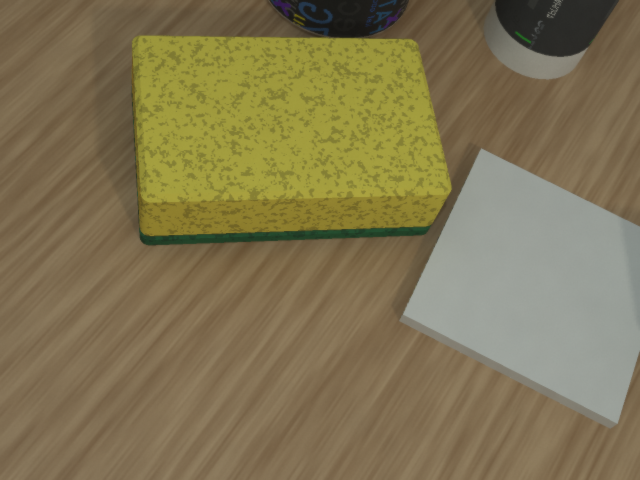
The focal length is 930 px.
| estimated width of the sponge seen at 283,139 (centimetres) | 7 |
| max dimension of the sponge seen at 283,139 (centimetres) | 11 |
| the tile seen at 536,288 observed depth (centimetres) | 34 |
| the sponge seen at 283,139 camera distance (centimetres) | 32 |
